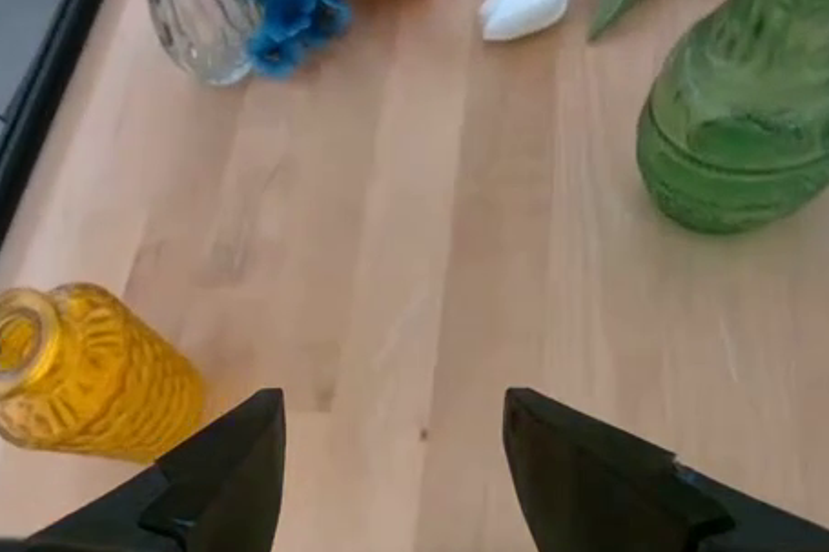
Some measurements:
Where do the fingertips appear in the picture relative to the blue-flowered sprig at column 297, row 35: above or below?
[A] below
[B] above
[A]
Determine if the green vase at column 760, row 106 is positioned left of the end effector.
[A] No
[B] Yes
[A]
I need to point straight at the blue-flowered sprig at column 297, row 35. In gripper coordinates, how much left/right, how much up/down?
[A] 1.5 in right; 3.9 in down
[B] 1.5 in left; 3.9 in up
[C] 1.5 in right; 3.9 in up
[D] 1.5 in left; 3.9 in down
[B]
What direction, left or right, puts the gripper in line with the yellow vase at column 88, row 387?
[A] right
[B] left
[B]
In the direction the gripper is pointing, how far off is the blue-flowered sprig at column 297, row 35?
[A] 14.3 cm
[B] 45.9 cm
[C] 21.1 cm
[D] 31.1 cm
[D]
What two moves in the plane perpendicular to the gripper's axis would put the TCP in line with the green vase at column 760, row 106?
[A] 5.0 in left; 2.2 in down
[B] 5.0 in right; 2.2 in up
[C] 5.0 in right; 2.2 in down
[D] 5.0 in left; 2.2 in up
[B]
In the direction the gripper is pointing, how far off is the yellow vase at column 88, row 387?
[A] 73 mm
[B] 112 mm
[B]
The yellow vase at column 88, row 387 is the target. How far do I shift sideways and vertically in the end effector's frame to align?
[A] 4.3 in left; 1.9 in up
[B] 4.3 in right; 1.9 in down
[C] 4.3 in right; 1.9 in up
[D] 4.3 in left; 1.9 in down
[D]
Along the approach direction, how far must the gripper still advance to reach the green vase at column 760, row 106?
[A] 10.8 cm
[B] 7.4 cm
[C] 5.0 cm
[A]
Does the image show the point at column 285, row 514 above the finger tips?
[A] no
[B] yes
[A]
